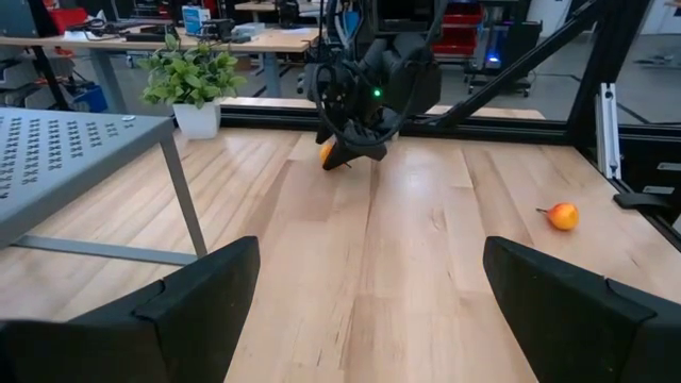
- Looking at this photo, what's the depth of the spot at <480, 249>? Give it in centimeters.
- Around 37 cm.
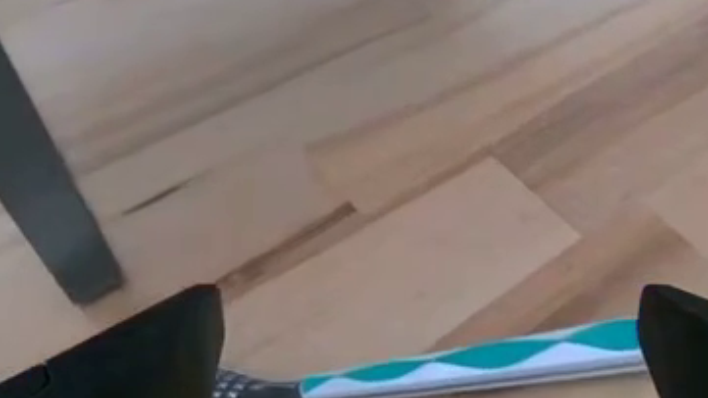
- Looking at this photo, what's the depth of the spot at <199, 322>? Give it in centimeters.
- Around 10 cm.
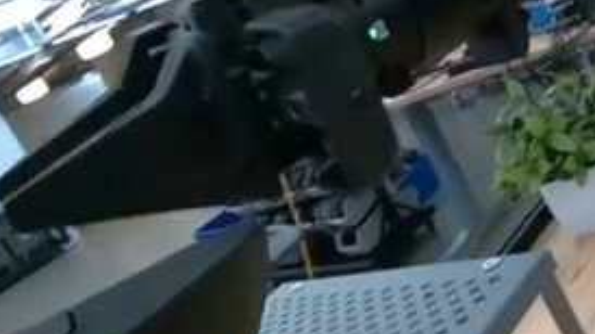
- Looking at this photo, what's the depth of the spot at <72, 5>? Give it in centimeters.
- Around 527 cm.
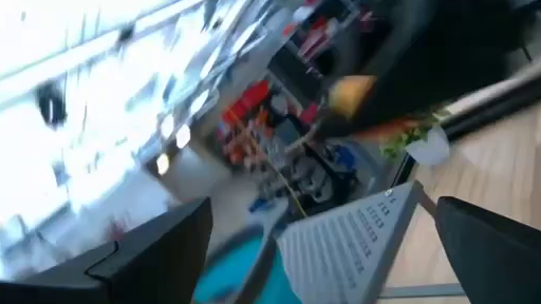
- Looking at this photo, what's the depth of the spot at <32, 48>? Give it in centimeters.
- Around 329 cm.
